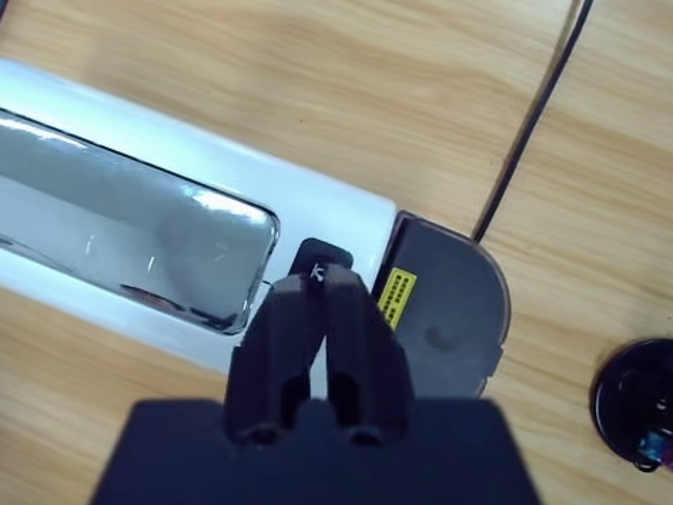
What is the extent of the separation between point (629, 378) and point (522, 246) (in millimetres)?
143

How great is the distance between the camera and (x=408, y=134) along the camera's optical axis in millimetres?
381

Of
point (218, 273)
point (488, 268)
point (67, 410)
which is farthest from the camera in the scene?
point (67, 410)

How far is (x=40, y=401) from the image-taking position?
0.371m

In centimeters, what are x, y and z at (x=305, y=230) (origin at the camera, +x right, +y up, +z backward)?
(-1.1, 0.8, -15.6)

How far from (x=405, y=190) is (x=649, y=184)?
204 millimetres

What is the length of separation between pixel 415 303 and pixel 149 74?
0.328 m

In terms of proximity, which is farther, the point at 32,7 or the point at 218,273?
the point at 32,7

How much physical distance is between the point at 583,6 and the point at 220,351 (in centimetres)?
41.0

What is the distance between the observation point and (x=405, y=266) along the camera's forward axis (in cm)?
20.7

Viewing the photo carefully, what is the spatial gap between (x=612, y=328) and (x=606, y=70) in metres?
0.217

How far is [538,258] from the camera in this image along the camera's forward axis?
37.5cm

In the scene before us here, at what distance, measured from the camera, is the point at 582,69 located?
38.1 centimetres

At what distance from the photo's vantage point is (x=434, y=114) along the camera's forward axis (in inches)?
15.01

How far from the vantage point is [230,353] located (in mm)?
160

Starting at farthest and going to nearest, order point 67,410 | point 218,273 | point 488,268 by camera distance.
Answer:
point 67,410 → point 488,268 → point 218,273

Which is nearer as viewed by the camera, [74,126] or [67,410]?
[74,126]

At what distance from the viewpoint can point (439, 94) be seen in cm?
38.2

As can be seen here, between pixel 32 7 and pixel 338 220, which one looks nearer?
pixel 338 220

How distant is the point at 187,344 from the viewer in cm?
16.6

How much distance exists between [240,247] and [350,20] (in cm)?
30.9

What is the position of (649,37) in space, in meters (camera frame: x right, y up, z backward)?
(0.261, 0.178, -0.381)

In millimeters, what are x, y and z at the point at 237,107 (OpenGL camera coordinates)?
(-88, 127, -385)
